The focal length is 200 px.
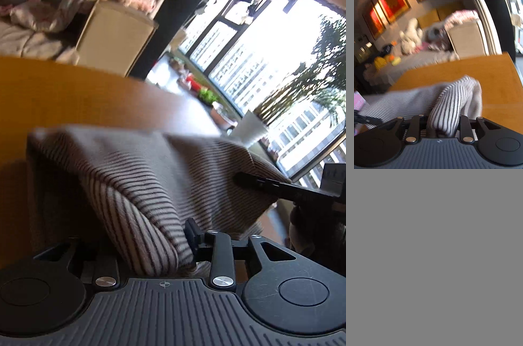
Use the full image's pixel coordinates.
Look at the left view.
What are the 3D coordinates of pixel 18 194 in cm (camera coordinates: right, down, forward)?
(-14.0, 1.9, 14.0)

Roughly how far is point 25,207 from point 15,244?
0.117 feet

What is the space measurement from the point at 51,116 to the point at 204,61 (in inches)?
127.68

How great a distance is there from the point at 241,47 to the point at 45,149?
3013 millimetres

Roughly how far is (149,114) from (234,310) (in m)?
0.347

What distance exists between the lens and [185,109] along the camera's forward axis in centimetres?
46.7

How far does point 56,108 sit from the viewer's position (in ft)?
0.752

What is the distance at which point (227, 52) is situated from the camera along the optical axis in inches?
98.32

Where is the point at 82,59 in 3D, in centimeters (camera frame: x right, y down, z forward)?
(-30.5, -39.1, 54.9)

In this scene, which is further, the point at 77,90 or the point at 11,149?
the point at 77,90

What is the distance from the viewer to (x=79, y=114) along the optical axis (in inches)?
9.79

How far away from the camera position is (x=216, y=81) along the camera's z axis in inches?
107.01

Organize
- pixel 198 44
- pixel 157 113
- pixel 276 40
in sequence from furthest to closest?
1. pixel 198 44
2. pixel 276 40
3. pixel 157 113

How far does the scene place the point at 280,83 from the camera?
1950 mm

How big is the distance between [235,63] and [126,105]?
9.004ft

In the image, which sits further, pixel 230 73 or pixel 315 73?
pixel 230 73

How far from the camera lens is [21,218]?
131 mm

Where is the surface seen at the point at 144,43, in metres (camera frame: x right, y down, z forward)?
(-0.094, -0.459, 0.591)

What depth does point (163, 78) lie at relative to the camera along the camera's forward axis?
2190 mm

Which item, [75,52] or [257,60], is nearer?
[75,52]

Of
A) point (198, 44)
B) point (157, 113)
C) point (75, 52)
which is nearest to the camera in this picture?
point (157, 113)

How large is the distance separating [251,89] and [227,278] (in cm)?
273.2

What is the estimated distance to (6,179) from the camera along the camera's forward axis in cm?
13.8
